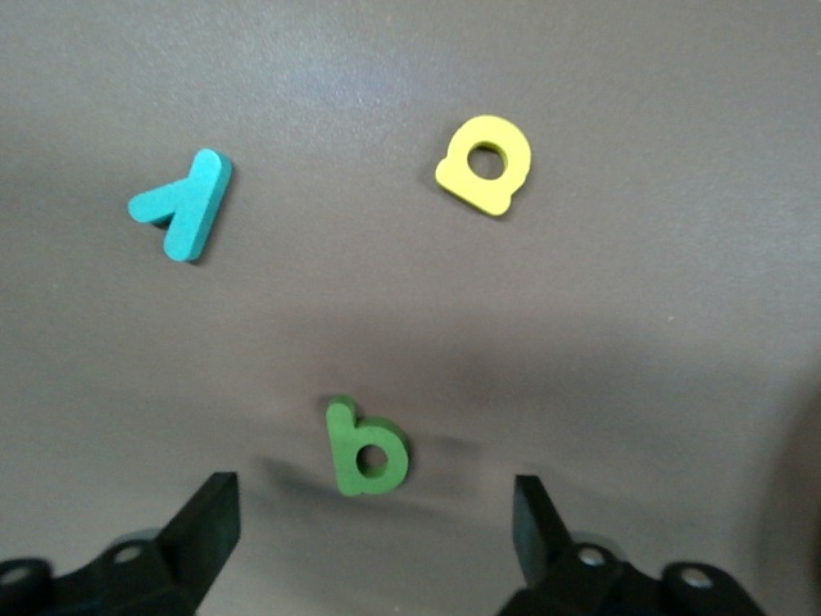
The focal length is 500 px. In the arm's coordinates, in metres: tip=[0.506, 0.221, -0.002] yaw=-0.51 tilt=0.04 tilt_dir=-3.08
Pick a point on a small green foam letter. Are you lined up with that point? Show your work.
Small green foam letter: at (352, 435)
Where the gripper would land: (381, 490)
Error right in the image: about -0.009 m
Error up in the image: about 0.020 m
Image right, in the arm's axes = (cos(yaw), sin(yaw)) = (cos(-0.51), sin(-0.51)) = (0.873, -0.488)
Image up, in the arm's axes = (-sin(yaw), cos(yaw)) = (0.488, 0.873)
Move = error right * image right + error up * image up = -0.009 * (0.873, -0.488) + 0.020 * (0.488, 0.873) = (0.002, 0.022) m
Goal = tip + move = (0.506, 0.221) + (0.002, 0.022) = (0.508, 0.243) m
Length of the move = sqrt(0.002^2 + 0.022^2) = 0.022 m
Lined up (within 0.02 m)? 0.022 >= 0.02, so no
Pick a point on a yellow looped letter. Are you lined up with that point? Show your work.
Yellow looped letter: at (494, 134)
Where the gripper would land: (381, 490)
Error right in the image: about 0.036 m
Error up in the image: about 0.112 m
Image right, in the arm's axes = (cos(yaw), sin(yaw)) = (cos(-0.51), sin(-0.51)) = (0.873, -0.488)
Image up, in the arm's axes = (-sin(yaw), cos(yaw)) = (0.488, 0.873)
Move = error right * image right + error up * image up = 0.036 * (0.873, -0.488) + 0.112 * (0.488, 0.873) = (0.086, 0.080) m
Goal = tip + move = (0.506, 0.221) + (0.086, 0.080) = (0.592, 0.301) m
Length of the move = sqrt(0.086^2 + 0.080^2) = 0.117 m
Lined up (within 0.02 m)? 0.117 >= 0.02, so no
